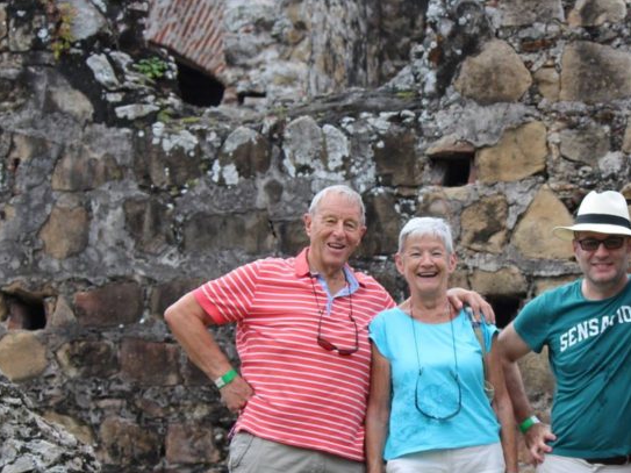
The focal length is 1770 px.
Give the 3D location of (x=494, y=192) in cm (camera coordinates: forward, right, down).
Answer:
(814, 82, -20)

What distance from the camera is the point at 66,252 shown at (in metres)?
8.67

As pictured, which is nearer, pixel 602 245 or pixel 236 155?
pixel 602 245

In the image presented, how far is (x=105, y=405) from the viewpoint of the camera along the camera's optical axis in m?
8.44

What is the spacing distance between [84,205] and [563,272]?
2.37 m

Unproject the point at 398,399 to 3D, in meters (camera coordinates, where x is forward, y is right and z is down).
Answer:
(5.75, 0.27, 0.53)

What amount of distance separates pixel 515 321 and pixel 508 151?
2161 millimetres

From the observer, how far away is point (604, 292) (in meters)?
5.94

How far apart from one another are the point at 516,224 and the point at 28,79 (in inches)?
101

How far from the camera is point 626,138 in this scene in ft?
26.2

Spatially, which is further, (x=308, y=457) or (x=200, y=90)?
(x=200, y=90)

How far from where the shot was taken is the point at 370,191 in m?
8.32

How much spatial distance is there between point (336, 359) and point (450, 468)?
0.54m

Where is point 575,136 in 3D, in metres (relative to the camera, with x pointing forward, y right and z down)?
(8.05, 1.19, -0.46)

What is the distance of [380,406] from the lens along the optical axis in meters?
5.86

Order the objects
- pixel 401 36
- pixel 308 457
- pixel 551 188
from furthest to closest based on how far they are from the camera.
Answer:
pixel 401 36, pixel 551 188, pixel 308 457

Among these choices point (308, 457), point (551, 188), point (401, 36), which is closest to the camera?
point (308, 457)

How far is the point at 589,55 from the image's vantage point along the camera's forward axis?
807cm

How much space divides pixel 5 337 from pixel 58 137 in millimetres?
1010

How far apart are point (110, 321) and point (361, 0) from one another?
5.02 m

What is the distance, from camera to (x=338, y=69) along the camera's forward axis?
12.2 m

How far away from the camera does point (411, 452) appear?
18.4 ft

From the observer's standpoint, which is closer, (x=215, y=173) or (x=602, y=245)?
(x=602, y=245)
